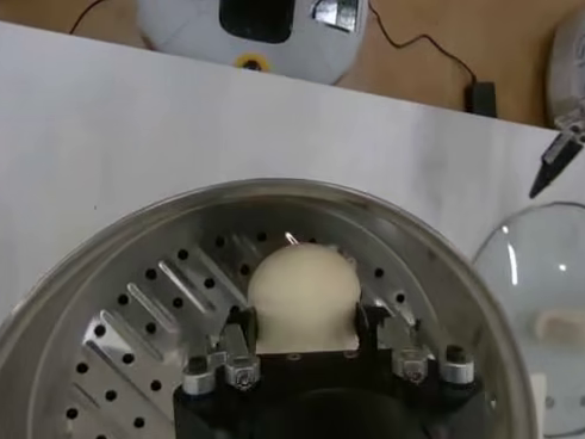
the spot at pixel (x=383, y=295) or the spot at pixel (x=203, y=418) in front:
The spot at pixel (x=203, y=418).
distance from camera to the spot at pixel (x=86, y=30):
102.7 centimeters.
the spot at pixel (x=103, y=137) camera distance:
38.0 centimeters.
the spot at pixel (x=107, y=197) camera depth:
38.2 centimeters.
